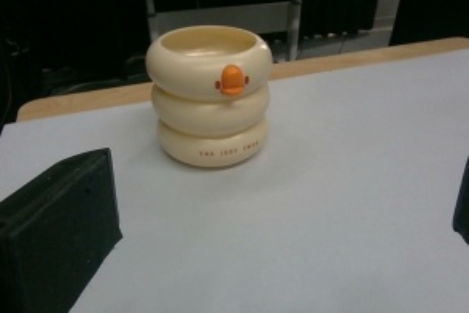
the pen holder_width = 97 millimeters
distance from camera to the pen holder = 251 millimeters
